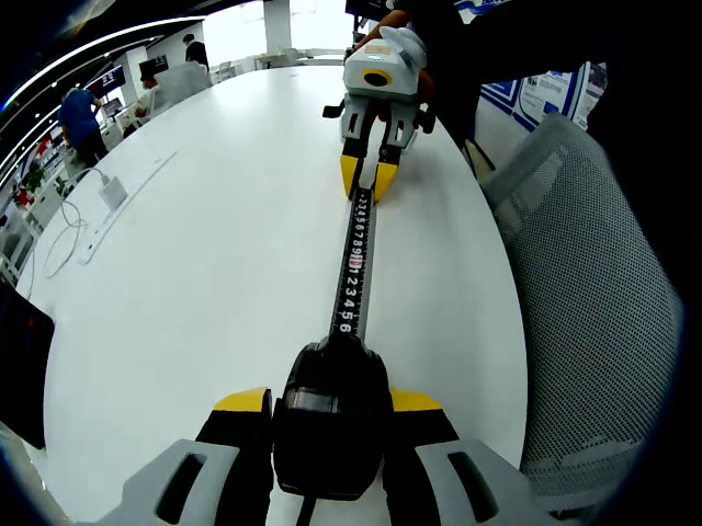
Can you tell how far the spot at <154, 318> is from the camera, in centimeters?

17.1 centimeters

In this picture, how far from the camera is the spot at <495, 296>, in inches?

7.7 inches

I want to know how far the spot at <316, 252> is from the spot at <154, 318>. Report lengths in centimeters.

17.5 centimeters

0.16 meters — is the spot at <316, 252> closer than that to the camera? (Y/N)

N

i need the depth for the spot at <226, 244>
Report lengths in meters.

0.219 meters

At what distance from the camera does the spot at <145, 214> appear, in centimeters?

25.0 centimeters

